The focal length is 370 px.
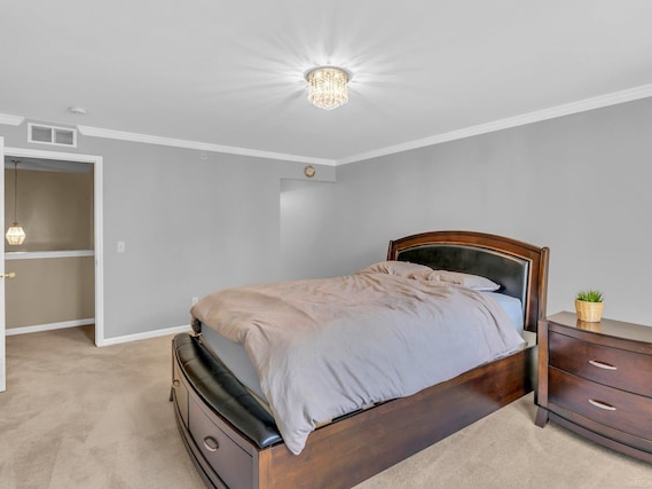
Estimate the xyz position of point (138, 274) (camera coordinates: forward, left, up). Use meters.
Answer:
(4.13, 2.12, -0.34)

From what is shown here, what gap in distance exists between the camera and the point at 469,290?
2808 mm

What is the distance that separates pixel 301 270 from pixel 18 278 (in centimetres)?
362

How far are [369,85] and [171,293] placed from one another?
127 inches

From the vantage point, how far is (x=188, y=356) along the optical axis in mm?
2261

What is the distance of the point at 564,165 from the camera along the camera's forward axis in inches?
127

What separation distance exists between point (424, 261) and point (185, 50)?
290cm

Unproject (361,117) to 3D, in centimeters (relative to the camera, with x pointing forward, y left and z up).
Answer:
(350, -34, 121)

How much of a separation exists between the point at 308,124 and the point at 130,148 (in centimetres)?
201

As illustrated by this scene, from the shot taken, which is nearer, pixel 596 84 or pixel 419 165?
pixel 596 84

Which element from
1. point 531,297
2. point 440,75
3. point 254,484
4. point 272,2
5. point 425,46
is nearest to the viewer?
point 254,484

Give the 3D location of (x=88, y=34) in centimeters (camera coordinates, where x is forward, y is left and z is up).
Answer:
(197, 128, 113)

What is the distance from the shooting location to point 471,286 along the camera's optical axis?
3.04 metres

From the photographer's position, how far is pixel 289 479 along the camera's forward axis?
152cm

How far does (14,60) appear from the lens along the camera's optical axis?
7.45 ft

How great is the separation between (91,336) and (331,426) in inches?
154

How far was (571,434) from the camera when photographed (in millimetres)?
2307

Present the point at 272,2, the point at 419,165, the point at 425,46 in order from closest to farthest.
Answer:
1. the point at 272,2
2. the point at 425,46
3. the point at 419,165

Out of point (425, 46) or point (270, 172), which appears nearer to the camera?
point (425, 46)

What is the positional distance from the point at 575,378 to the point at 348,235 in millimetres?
3497

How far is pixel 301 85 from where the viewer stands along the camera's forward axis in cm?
272

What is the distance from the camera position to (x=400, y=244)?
429 cm

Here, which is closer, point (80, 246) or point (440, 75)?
point (440, 75)
